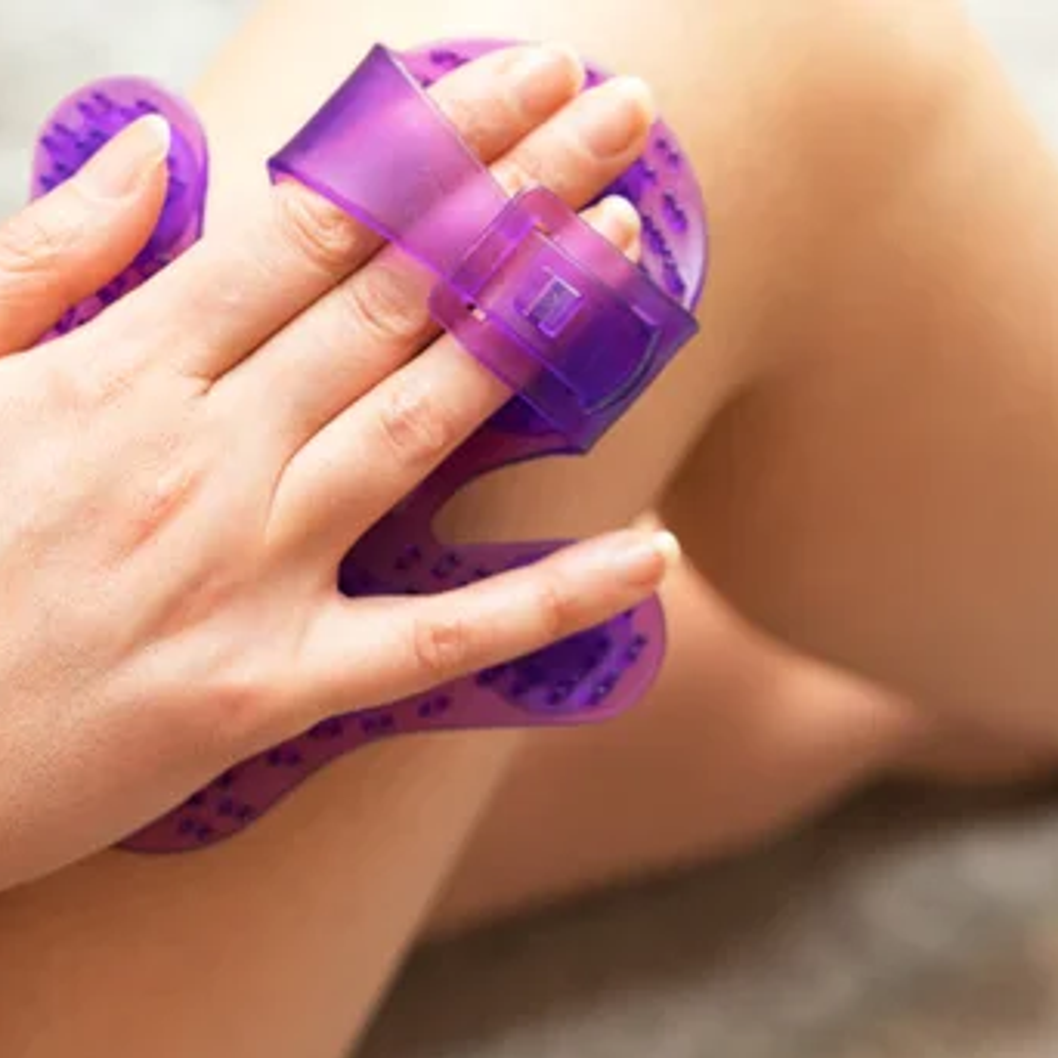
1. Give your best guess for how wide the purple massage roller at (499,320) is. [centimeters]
The purple massage roller at (499,320): about 10.8 centimeters.
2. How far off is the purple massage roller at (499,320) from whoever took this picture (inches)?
The camera is 17.4 inches from the purple massage roller at (499,320).
